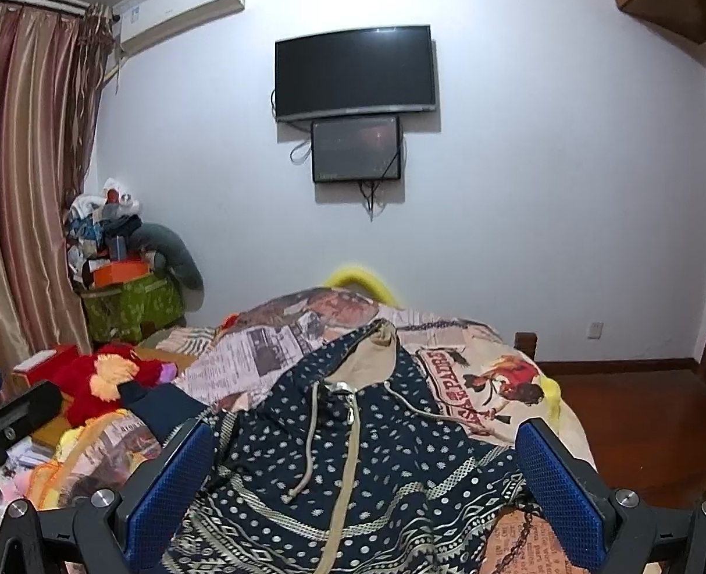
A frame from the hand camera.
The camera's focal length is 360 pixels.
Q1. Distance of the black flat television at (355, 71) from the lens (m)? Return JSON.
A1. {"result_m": 1.411}

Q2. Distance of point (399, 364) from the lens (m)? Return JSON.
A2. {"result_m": 0.648}

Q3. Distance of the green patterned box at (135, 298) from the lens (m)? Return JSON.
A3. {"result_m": 1.525}

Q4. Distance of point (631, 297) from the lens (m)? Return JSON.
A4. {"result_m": 1.470}

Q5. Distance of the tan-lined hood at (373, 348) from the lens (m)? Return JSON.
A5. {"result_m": 0.691}

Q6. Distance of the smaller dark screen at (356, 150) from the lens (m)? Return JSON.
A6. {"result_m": 1.504}

